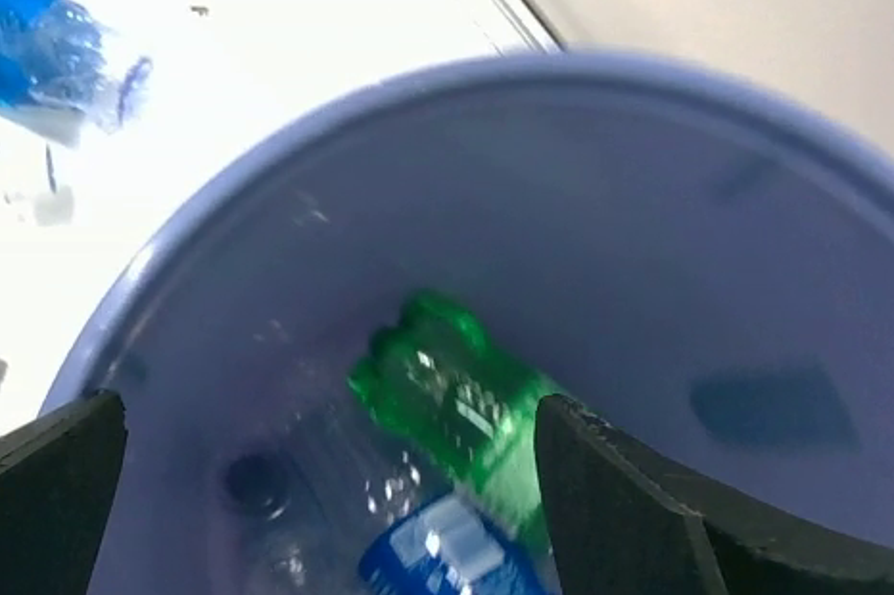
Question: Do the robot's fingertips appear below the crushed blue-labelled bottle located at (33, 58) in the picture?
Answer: Yes.

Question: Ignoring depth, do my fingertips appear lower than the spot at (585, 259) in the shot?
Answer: Yes.

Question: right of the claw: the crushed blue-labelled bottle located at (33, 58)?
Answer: no

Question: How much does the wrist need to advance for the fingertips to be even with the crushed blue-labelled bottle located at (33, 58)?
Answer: Still 25.3 cm.

